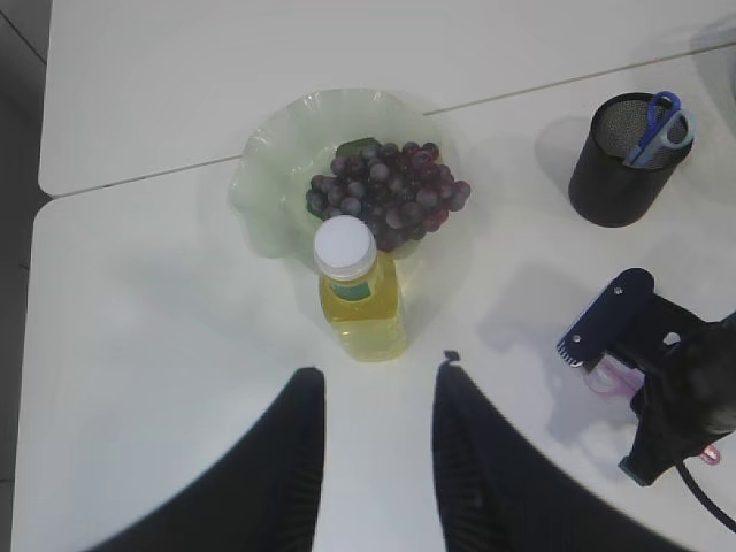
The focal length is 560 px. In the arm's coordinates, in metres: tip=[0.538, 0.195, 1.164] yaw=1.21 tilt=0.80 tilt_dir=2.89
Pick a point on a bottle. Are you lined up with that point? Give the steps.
Bottle: pixel (359, 284)
Going straight down, the gripper lands at: (424, 495)
Error right in the image ≈ -0.036 m
Error up in the image ≈ 0.127 m
Image right, in the arm's axes = (cos(yaw), sin(yaw)) = (cos(1.21), sin(1.21)) = (0.353, 0.936)
Image up, in the arm's axes = (-sin(yaw), cos(yaw)) = (-0.936, 0.353)
Move = error right × image right + error up × image up = -0.036 × (0.353, 0.936) + 0.127 × (-0.936, 0.353) = (-0.132, 0.011) m
Goal = tip + move = (0.538, 0.195) + (-0.132, 0.011) = (0.406, 0.206) m
Distance to move = √((-0.132)² + 0.011²) = 0.132 m
Lined up (within 0.02 m)? 0.132 ≥ 0.02, so no
